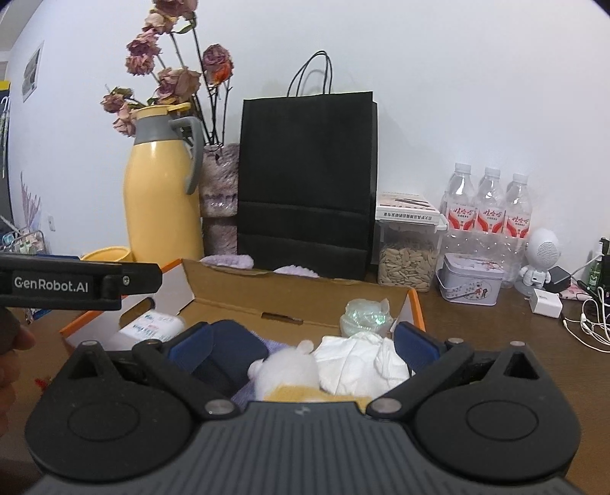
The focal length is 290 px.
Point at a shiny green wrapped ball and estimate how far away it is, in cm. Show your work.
Location: (364, 314)
Edges: (339, 318), (391, 317)
Size in pixels = √((391 - 339)² + (318 - 317)²) = 52 px
Actual size ≈ 5.8 cm
Distance = focal length · actual size / size in pixels = 290 · 5.8 / 52 = 32.3 cm
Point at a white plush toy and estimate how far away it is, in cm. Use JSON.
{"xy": [286, 369], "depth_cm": 21.9}
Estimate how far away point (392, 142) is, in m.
0.507
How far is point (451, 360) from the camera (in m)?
0.075
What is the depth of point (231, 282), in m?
0.387
